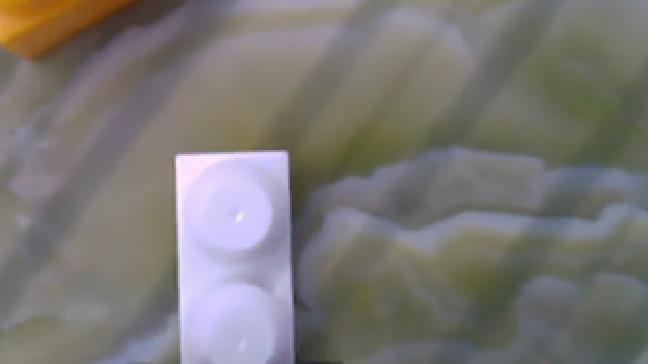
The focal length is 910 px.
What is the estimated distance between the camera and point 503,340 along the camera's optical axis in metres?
0.281

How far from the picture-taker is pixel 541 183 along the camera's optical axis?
28.0 centimetres

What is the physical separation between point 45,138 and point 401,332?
119 millimetres

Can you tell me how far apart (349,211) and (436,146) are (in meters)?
0.032

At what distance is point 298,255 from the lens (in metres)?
0.272

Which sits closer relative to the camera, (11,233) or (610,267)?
(11,233)

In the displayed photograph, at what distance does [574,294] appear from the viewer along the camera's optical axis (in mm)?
284

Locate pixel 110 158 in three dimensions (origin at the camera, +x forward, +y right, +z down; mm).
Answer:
(263, -62, -7)

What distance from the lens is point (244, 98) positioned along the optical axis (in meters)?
0.267

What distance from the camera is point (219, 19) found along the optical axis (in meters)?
0.265

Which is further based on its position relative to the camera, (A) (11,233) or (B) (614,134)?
(B) (614,134)

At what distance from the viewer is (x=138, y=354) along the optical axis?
0.876 feet

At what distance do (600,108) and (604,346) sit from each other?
0.233ft

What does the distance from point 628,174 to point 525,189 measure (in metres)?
0.031

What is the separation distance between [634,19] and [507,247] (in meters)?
0.078

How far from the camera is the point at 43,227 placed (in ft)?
0.857

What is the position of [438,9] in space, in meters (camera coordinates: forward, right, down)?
(0.273, 0.034, -0.051)

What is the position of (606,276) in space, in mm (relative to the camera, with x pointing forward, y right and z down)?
(285, 84, 28)

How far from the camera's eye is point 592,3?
0.279 meters

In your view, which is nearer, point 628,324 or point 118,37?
point 118,37

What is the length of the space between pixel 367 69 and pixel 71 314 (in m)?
0.113
